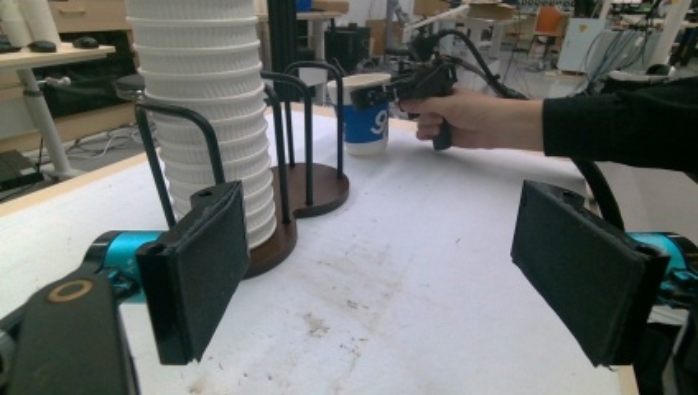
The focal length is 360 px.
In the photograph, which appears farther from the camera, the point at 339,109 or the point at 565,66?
the point at 565,66

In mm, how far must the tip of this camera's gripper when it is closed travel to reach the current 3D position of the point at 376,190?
292

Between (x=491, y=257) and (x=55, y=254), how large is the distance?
36.3cm

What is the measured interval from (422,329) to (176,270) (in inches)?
7.90

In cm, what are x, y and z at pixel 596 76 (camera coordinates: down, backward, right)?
(-87.9, -256.9, 179.4)

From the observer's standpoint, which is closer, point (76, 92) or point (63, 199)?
point (63, 199)

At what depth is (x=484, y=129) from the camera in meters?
0.429

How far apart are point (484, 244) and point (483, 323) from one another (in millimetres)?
94

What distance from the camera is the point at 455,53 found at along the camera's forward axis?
426mm

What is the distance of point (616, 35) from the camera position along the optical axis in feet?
7.967

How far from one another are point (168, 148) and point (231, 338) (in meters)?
0.131

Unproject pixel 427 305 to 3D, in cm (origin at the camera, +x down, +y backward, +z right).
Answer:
(7.6, -25.3, 5.5)

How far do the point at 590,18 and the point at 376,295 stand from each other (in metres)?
5.303

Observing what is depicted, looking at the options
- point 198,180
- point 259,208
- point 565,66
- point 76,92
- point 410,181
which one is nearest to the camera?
point 198,180

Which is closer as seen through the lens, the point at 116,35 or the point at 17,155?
the point at 17,155

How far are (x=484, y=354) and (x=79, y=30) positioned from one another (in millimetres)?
2697

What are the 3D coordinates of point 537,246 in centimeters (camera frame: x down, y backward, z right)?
(1.2, -9.1, 4.8)

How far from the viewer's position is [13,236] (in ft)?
1.021

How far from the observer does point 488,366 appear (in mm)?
212

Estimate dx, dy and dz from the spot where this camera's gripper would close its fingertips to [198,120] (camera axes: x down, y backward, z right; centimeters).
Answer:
(-5.3, -9.8, -9.9)

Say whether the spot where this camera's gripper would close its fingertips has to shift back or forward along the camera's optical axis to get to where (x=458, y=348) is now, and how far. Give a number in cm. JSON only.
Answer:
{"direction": "forward", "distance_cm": 10.9}

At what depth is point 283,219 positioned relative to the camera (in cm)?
31.8

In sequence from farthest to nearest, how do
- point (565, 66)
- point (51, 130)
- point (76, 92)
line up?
point (565, 66)
point (76, 92)
point (51, 130)

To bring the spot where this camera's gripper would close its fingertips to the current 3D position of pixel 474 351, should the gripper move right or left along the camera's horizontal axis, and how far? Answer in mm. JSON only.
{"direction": "right", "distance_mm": 68}

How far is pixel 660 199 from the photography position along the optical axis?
1817mm

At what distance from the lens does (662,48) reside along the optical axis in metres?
2.704

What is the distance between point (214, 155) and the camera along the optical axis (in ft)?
0.727
